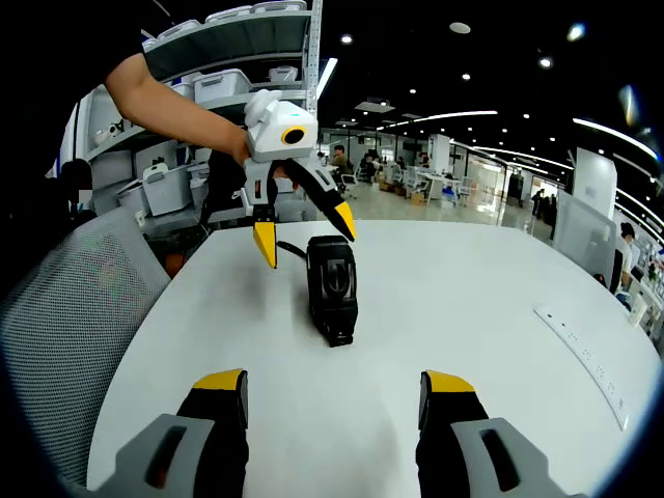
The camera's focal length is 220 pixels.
### Under 200 cm from the camera, pixel <513, 189>? Return a boolean.
False

### Pixel <288, 383> to pixel <265, 393>, how far?
2.3 cm.

### Looking at this photo, what's the depth of pixel <410, 153>?
528.5 cm.

